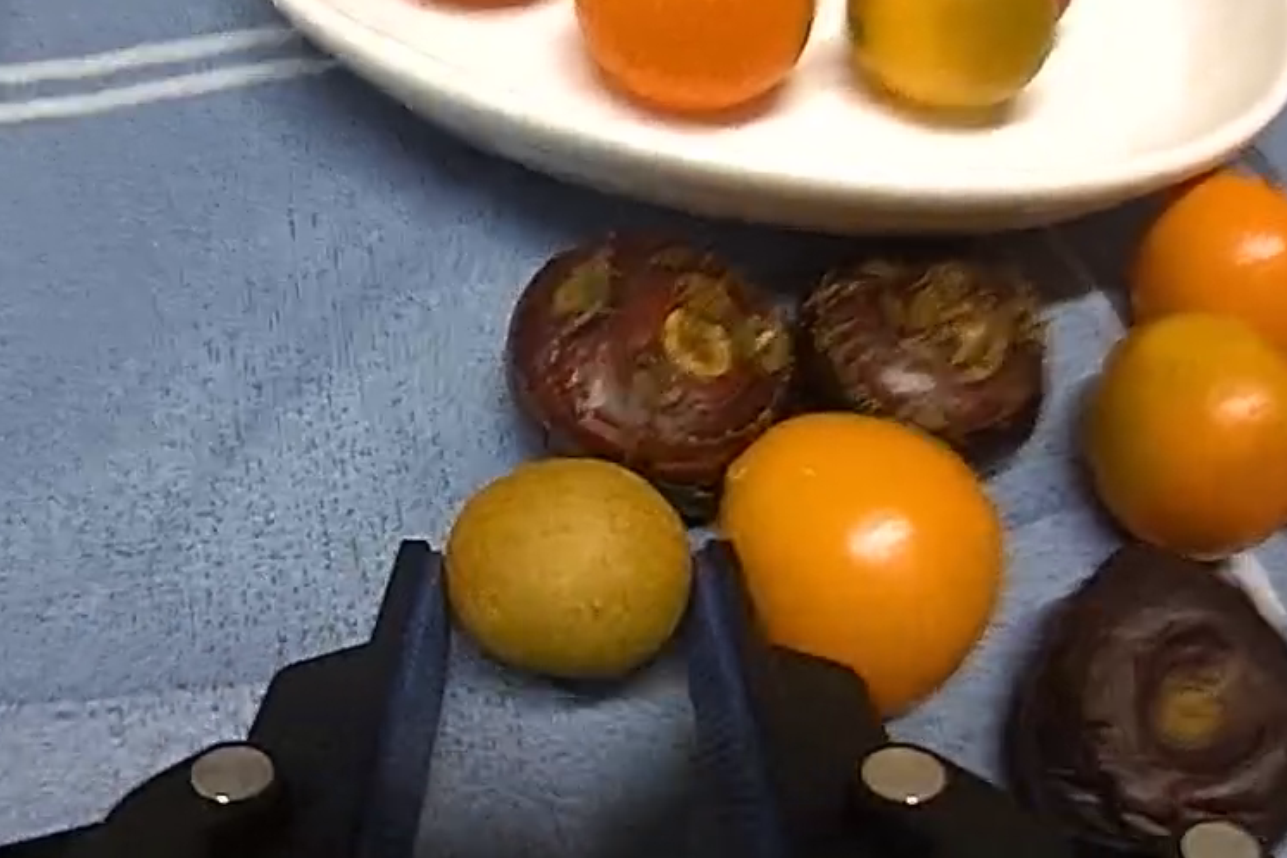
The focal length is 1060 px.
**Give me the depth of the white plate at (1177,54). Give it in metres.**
0.213 metres from the camera.

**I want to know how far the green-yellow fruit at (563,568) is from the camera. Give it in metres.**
The green-yellow fruit at (563,568) sits about 0.114 metres away.

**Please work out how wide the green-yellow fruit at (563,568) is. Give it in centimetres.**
2.8 centimetres

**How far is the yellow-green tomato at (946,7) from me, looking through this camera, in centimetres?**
Around 17.8 centimetres.

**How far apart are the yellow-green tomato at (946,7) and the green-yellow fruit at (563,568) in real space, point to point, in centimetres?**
~12.6 centimetres

